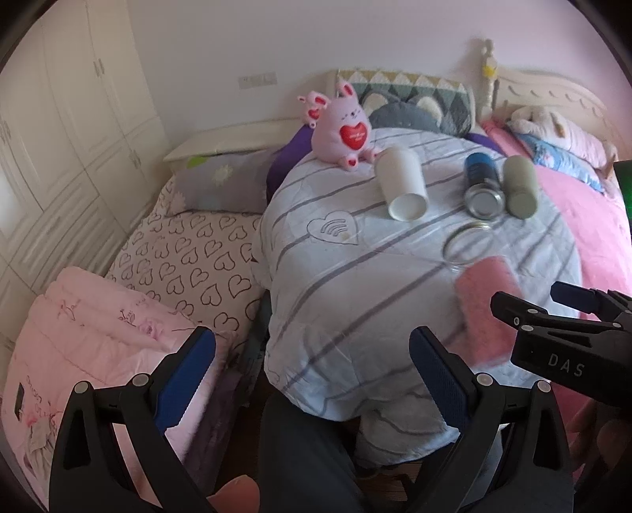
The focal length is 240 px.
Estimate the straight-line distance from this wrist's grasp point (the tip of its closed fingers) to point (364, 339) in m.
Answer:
0.122

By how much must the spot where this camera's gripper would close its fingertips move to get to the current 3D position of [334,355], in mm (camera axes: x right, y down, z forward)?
(28, 72, 126)

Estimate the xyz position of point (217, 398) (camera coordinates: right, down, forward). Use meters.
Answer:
(-0.232, 0.348, 0.504)

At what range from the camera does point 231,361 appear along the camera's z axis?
2.070 feet

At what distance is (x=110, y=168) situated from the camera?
1185mm

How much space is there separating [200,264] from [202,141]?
99.3 cm

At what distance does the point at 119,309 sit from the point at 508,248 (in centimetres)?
92.5

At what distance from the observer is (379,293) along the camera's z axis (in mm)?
244

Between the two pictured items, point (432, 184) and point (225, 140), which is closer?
point (432, 184)

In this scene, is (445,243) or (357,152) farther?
(357,152)

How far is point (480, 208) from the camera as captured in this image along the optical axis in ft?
0.939

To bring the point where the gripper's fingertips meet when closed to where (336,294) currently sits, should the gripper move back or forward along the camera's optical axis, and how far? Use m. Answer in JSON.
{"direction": "forward", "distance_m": 0.124}

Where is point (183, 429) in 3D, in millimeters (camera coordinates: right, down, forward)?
(-274, 371, 379)

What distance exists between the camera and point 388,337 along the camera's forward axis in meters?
0.220

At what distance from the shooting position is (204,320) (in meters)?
0.744

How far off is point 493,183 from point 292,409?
473 mm

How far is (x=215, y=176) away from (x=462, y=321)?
3.819 ft

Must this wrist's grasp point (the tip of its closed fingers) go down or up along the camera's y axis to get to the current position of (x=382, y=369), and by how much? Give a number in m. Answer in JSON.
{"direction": "down", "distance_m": 0.082}

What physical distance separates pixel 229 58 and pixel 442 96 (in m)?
1.263

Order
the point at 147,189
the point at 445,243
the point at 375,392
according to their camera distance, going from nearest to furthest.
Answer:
1. the point at 445,243
2. the point at 375,392
3. the point at 147,189

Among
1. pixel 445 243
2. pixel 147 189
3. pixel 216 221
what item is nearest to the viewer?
pixel 445 243

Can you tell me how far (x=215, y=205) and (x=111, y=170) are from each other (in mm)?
1018

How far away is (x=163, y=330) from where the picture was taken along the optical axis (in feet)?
1.746

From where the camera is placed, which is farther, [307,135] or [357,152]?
[307,135]

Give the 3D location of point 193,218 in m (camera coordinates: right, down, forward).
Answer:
(-0.586, -0.205, 1.113)

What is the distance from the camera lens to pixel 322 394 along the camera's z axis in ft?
1.001

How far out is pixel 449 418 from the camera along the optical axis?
64 mm
